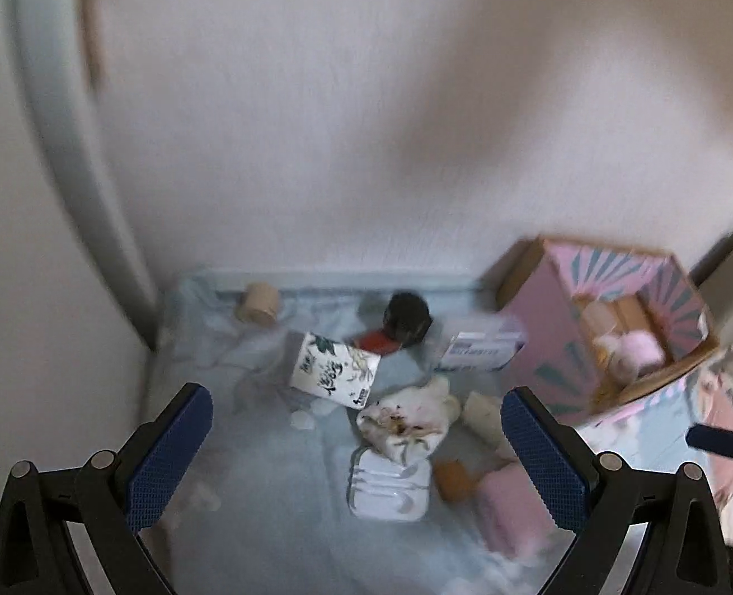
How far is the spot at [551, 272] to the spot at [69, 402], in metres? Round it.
0.40 metres
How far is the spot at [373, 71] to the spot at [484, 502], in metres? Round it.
0.32 metres
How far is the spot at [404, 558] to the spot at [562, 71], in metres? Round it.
0.38 metres
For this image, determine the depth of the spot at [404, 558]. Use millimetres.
201 millimetres
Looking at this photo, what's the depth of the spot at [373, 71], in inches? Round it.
7 inches
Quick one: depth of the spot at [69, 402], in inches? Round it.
6 inches
